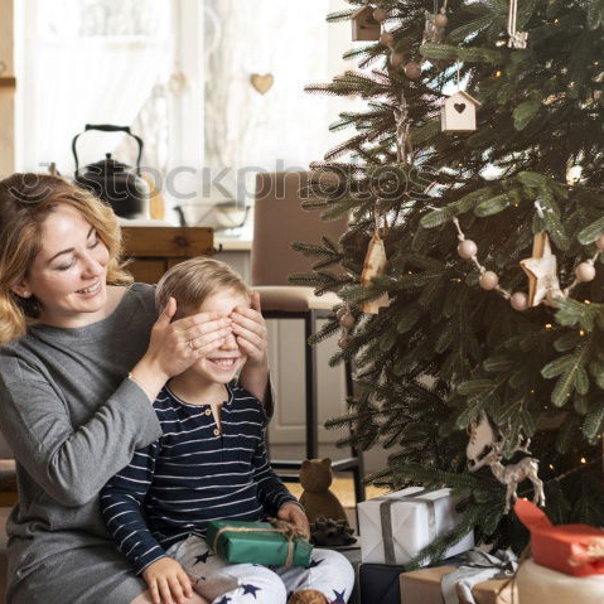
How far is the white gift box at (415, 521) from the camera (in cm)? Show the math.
Opposite edges: (360, 552), (472, 530)
Actual span: about 17.8 cm
Span in the image = sqrt((472 - 360)^2 + (552 - 530)^2) = 114 px
Focal length: about 1350 px
Depth = focal length * actual span / span in the image = 1350 * 17.8 / 114 = 210.8 cm
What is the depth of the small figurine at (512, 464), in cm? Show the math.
Opposite edges: (470, 424), (544, 506)
Actual span: about 16.2 cm
Span in the image = sqrt((544 - 470)^2 + (506 - 424)^2) = 110 px
Depth = focal length * actual span / span in the image = 1350 * 16.2 / 110 = 198.8 cm
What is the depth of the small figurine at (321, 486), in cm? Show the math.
Opposite edges: (309, 459), (327, 520)
Actual span: about 12.0 cm
Span in the image = sqrt((327 - 309)^2 + (520 - 459)^2) = 64 px
Depth = focal length * actual span / span in the image = 1350 * 12.0 / 64 = 253.1 cm
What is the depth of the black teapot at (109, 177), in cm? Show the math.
Opposite edges: (121, 125), (121, 219)
Actual span: about 24.9 cm
Span in the image = 219 - 125 = 94 px
Depth = focal length * actual span / span in the image = 1350 * 24.9 / 94 = 357.6 cm
